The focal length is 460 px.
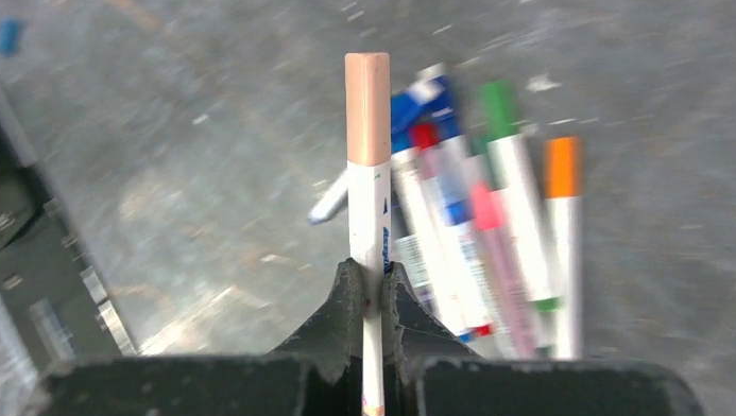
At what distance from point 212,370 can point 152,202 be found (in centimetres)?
35.1

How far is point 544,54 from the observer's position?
0.784 feet

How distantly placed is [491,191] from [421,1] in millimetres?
117

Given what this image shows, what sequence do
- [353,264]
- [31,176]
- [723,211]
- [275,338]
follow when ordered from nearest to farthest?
[353,264], [723,211], [275,338], [31,176]

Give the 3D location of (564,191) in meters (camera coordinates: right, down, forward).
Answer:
(0.101, -0.008, 0.234)

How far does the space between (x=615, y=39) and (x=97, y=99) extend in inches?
14.37

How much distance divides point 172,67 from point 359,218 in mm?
263

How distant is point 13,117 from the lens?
1.341 ft

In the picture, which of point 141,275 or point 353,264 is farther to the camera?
point 141,275

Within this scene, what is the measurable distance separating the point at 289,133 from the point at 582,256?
0.190 m

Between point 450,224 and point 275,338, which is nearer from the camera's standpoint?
point 450,224

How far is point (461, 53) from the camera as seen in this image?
10.07 inches

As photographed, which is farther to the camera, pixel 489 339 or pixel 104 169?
pixel 104 169

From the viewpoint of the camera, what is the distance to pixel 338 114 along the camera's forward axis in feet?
0.941

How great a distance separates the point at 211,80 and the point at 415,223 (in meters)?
0.179

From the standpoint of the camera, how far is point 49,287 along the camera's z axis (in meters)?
0.397

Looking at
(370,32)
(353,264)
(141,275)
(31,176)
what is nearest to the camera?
(353,264)

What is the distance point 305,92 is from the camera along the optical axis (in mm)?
295

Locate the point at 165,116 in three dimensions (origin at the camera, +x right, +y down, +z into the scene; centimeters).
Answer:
(-14.8, -6.7, 34.1)

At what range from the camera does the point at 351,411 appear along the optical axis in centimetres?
4.8

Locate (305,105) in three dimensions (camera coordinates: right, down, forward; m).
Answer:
(-0.040, -0.065, 0.295)

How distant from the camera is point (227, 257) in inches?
12.80

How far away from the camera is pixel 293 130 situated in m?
0.299
